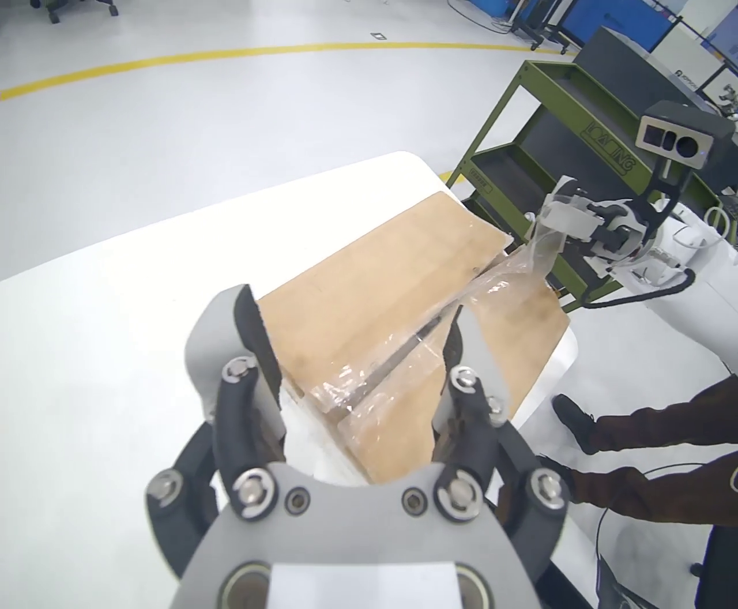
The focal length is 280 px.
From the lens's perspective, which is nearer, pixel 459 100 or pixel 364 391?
pixel 364 391

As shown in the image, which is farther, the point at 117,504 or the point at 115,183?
the point at 115,183

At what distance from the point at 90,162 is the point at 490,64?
11.414ft

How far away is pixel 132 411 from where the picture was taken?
1.054 ft

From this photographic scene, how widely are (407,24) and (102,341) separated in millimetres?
3703

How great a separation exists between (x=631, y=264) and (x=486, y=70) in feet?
10.817

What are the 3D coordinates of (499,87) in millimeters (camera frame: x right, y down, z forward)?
(1309, -2046, 2436)

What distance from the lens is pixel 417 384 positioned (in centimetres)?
25.1

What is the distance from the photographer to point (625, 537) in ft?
3.354

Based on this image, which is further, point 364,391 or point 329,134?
point 329,134

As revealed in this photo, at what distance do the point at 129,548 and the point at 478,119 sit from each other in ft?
9.063

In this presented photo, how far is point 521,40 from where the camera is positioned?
332.9 centimetres

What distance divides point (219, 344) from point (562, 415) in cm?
147.9

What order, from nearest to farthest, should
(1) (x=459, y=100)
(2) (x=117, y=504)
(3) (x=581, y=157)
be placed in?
1. (2) (x=117, y=504)
2. (3) (x=581, y=157)
3. (1) (x=459, y=100)

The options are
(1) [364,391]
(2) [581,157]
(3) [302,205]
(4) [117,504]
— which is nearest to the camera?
(1) [364,391]

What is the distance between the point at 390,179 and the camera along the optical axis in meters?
0.604

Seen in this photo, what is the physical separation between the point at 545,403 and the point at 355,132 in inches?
69.77

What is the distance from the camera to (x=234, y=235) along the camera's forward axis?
1.491 feet

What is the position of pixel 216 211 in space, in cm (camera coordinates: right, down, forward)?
(-24.2, -16.4, 46.2)

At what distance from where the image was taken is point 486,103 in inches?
87.80

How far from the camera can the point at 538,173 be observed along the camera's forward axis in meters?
1.094

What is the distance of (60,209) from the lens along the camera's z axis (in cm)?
100.9

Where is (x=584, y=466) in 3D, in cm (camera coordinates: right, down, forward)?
(96.2, 67.4, 110.0)
